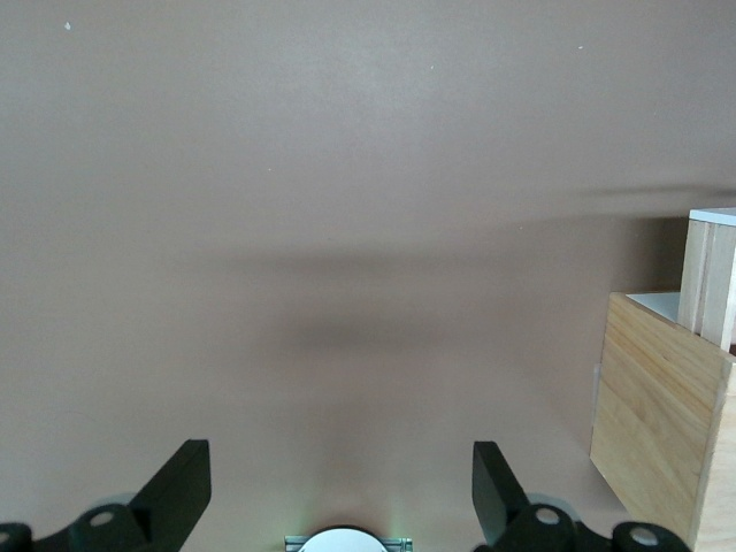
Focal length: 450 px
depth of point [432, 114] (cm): 51.1
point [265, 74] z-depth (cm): 49.8
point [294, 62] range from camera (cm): 49.4
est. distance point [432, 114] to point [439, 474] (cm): 50.0
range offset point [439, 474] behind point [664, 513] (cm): 18.0
